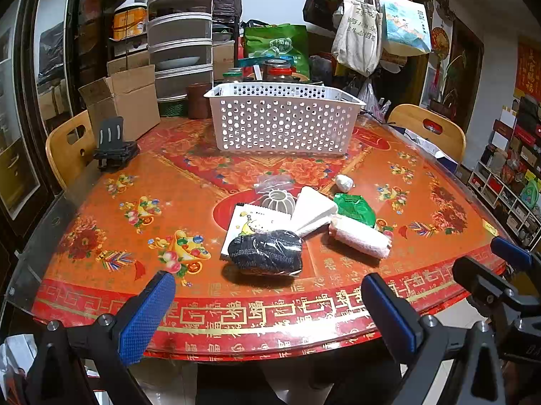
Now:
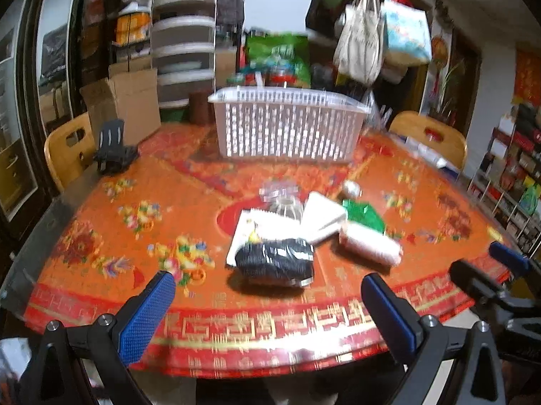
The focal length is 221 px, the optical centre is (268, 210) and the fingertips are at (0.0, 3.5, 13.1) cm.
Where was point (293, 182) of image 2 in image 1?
[287, 175]
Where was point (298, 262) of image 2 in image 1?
[286, 254]
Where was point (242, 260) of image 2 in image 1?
[234, 252]
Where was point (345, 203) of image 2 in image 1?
[338, 196]
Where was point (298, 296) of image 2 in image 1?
[288, 286]
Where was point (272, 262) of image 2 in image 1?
[263, 255]
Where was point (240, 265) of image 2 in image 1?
[232, 257]
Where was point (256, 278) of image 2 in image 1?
[247, 269]
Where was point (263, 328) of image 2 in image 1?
[254, 316]
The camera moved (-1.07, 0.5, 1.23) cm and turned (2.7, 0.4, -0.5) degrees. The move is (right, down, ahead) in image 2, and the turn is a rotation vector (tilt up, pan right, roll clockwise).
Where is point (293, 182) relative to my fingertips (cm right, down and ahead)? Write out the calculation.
Match in image 1: (287, 175)
Lens distortion: small
With the camera's turn undone = (287, 175) rotated by (-2.7, -0.4, 0.5) degrees = (286, 186)
Shift in x = 286 - 293 = -7 px, too small to triangulate
Depth ~ 36.9 cm
Right of the camera = (x - centre x) * depth / focal length = (293 - 268) * 36.9 / 221 = 4.2 cm
Down from the camera = (y - centre y) * depth / focal length = (182 - 210) * 36.9 / 221 = -4.7 cm
Offset = (right, down, depth) - fingertips = (4.2, -4.7, 36.9) - (0.0, 3.5, 13.1) = (4.2, -8.2, 23.8) cm
Is that point where the fingertips would close? no
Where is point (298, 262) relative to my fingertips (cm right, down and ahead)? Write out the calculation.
Match in image 1: (286, 254)
Lens distortion: small
With the camera's turn undone = (286, 254) rotated by (-2.7, -0.4, 0.5) degrees = (284, 265)
Shift in x = 284 - 298 = -14 px
Pixels from centre = 284 - 268 = 16 px
Depth = (focal length * move right - pixels from centre * move ahead) / shift = (221 * (-1.07) - 16 * 1.23) / (-14) = (-236.47 - 19.68) / (-14) = -256.15 / (-14) = 18.3 cm
Right of the camera = (x - centre x) * depth / focal length = (298 - 268) * 18.3 / 221 = 2.5 cm
Down from the camera = (y - centre y) * depth / focal length = (262 - 210) * 18.3 / 221 = 4.3 cm
Offset = (right, down, depth) - fingertips = (2.5, 4.3, 18.3) - (0.0, 3.5, 13.1) = (2.5, 0.8, 5.2) cm
Is that point where the fingertips would close? no
